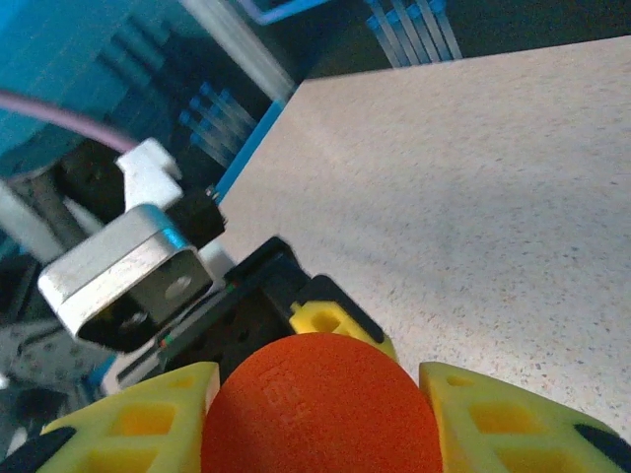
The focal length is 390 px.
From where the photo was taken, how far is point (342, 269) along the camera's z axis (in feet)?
1.56

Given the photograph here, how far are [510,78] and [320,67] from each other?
0.38 metres

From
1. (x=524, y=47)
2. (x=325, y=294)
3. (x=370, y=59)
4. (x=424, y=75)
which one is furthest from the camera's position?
(x=370, y=59)

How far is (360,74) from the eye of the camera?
2.256 feet

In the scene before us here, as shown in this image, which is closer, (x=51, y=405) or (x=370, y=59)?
(x=370, y=59)

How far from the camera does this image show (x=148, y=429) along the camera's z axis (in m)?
0.07

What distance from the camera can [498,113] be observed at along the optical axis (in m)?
0.45

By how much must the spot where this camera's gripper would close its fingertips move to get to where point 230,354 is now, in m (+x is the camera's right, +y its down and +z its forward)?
(-0.041, 0.018, 0.083)

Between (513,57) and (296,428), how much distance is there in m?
0.55

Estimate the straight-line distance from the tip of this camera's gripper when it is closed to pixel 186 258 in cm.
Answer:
5.9

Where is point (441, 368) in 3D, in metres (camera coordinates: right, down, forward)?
(0.028, 0.028, 0.085)

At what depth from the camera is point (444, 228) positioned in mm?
417

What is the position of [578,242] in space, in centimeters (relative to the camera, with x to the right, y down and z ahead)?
(22.3, 0.2, 32.7)

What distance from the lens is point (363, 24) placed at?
588 millimetres

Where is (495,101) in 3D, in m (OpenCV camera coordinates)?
(0.217, -0.169, 0.465)

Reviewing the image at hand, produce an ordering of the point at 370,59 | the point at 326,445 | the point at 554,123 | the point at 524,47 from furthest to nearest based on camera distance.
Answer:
the point at 370,59, the point at 524,47, the point at 554,123, the point at 326,445

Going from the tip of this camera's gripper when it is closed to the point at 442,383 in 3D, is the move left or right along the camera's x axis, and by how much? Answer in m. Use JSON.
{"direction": "right", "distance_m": 0.024}

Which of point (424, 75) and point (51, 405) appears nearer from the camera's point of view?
point (424, 75)

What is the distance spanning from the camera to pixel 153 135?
0.73m

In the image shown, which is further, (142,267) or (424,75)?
(424,75)

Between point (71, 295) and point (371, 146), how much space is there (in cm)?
50.5

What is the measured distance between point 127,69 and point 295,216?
41.4 cm

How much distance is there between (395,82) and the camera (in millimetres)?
611

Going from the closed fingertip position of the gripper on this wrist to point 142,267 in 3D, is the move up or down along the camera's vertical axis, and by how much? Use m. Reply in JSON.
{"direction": "up", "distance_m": 0.027}

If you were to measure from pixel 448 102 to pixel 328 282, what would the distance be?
1.430 ft

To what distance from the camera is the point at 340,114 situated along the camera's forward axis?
26.04 inches
